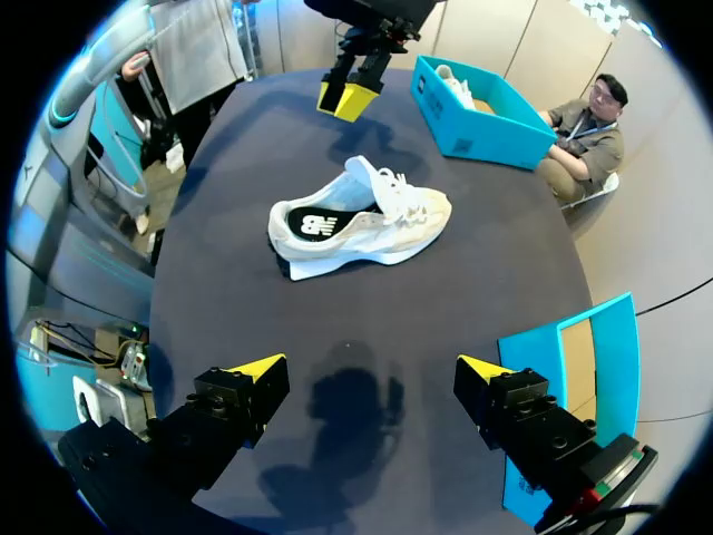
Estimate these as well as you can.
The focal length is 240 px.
Shifting my gaze from the teal shoebox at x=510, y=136 to the white shoe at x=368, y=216 in this shot, do my eyes move right or left?
Left.
If the teal shoebox and the tongue got mixed up and traded places, where would the teal shoebox sit relative to the tongue afterward, right or left?
Left.
A robot ignoring depth compares the image sizes of the white shoe and the teal shoebox. Would it overestimate or underestimate the true size of the white shoe relative to the teal shoebox?
Overestimate.
Is it false that the tongue is closer to the camera than the teal shoebox?
No.
